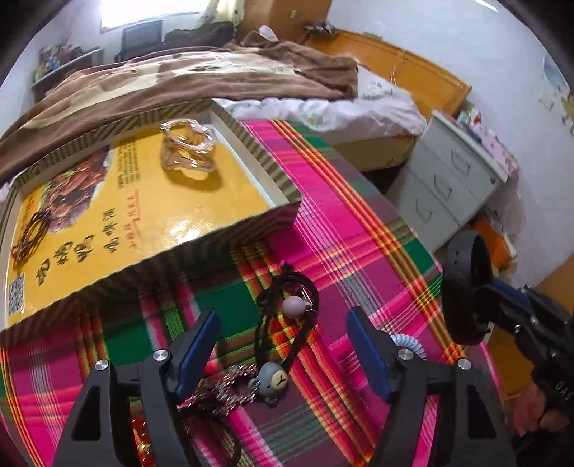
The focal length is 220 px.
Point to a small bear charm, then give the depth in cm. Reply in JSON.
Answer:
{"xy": [273, 383], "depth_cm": 10.6}

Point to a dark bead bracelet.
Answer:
[31, 230]

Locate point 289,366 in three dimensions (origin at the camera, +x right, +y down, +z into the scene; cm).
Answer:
(0.3, 7.3, 12.7)

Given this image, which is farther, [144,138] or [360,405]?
[144,138]

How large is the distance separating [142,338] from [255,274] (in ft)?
0.305

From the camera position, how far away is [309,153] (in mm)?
263

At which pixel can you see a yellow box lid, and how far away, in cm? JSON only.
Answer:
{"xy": [144, 201], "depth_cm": 16.6}

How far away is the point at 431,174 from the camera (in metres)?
0.733

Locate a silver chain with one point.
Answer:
(219, 393)

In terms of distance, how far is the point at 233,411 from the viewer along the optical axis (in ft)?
0.344

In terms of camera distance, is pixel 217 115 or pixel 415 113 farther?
pixel 415 113

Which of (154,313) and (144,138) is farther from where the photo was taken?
(144,138)

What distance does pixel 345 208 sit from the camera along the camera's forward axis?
0.219m

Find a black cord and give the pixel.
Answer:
[287, 309]

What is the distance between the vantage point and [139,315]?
12.2cm

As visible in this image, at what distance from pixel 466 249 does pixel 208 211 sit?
7.18 inches

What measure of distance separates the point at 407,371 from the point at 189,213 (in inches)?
7.12

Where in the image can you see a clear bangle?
(188, 149)

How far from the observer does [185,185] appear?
0.186 meters

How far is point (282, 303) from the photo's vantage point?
0.143m

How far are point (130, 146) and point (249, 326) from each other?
10.31 inches

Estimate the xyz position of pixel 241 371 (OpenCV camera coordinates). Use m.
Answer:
(-0.024, 0.068, 0.111)

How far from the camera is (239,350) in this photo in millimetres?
127
